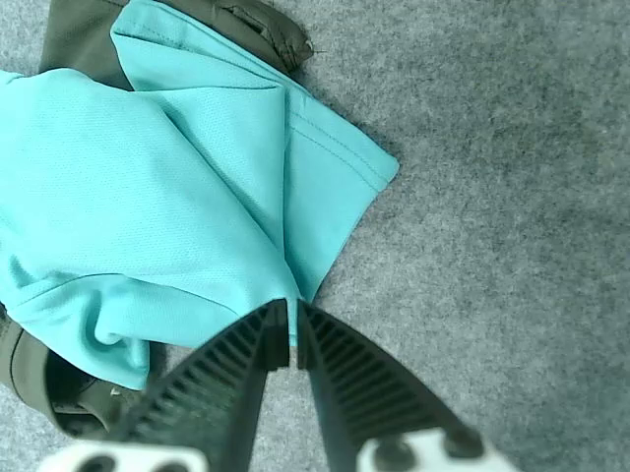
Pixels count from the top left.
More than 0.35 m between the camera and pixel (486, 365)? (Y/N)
N

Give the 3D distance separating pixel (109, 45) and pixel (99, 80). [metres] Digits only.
0.015

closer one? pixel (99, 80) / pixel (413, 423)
pixel (413, 423)

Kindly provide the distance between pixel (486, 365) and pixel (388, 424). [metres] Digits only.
0.141

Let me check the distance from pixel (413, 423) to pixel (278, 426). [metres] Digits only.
0.152

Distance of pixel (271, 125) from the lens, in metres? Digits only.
0.178

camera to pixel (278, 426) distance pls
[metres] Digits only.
0.221

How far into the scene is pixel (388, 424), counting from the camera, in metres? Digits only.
0.085

